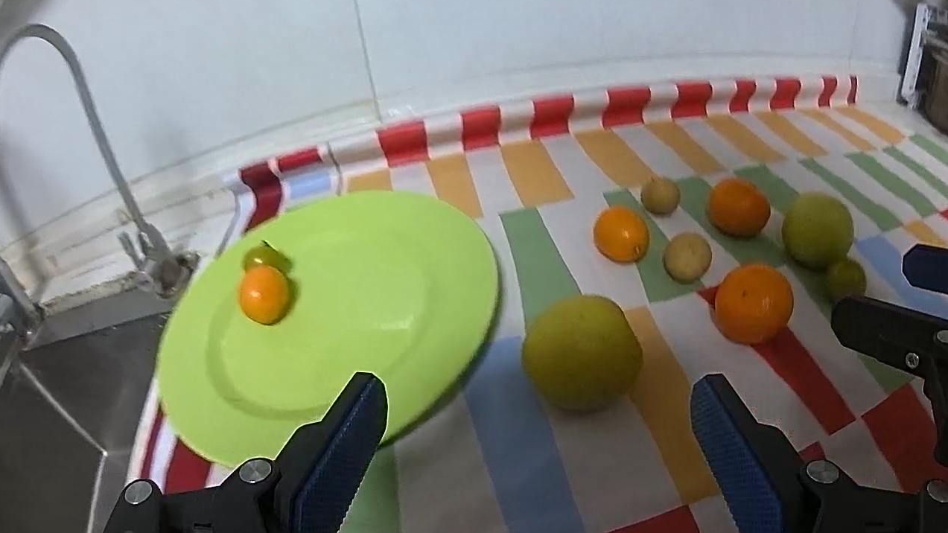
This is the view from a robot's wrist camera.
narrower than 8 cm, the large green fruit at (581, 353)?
Yes.
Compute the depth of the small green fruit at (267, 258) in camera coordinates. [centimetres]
26.1
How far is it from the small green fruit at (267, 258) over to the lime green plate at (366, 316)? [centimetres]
8.6
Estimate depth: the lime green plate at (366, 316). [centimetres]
24.7
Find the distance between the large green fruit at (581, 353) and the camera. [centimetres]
17.6
